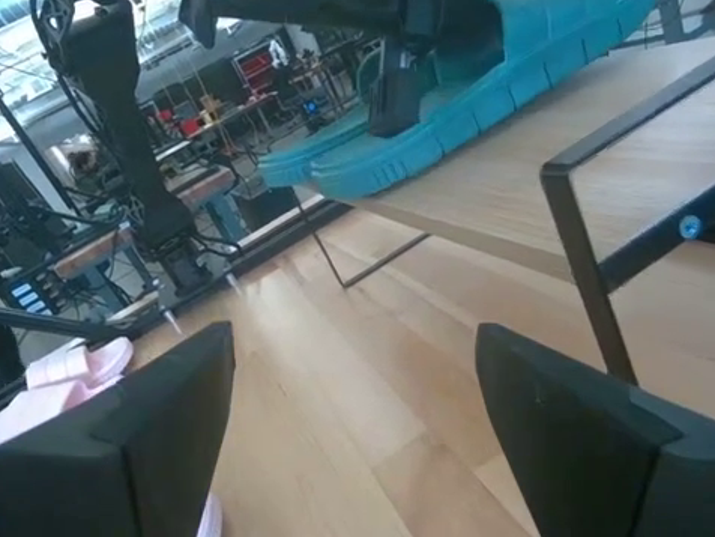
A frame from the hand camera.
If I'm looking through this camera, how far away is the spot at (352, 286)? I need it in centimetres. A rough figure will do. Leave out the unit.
57

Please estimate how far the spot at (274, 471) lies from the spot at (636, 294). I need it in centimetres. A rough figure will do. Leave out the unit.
29

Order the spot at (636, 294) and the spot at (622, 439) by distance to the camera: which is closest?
spot at (622, 439)

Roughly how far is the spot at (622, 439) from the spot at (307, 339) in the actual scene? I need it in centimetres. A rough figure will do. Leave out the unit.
45

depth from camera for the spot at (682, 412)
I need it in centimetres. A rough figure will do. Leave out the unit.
7

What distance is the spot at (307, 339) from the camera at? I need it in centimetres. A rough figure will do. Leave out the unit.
51

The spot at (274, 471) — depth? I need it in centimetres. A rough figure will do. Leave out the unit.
36

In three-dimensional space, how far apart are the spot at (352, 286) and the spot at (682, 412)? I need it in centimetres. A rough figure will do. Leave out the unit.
50

